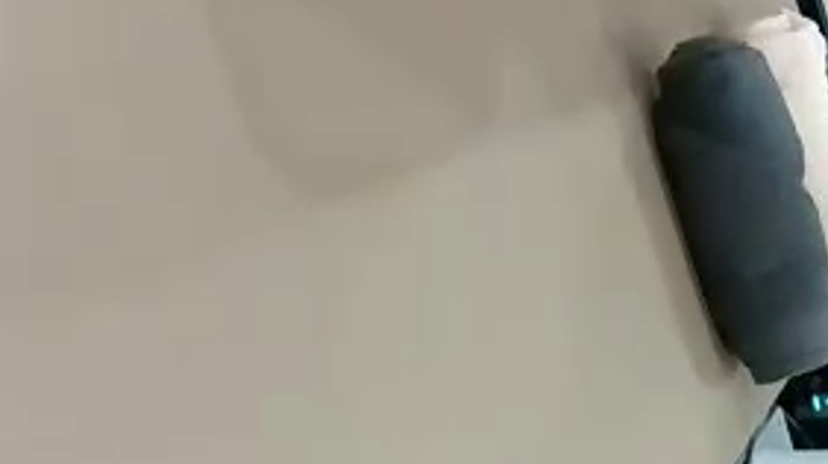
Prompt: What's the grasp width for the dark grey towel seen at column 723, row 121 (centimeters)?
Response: 8 cm

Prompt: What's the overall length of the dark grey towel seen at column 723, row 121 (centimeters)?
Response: 21 cm

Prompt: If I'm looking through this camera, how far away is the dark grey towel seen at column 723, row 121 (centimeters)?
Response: 60 cm

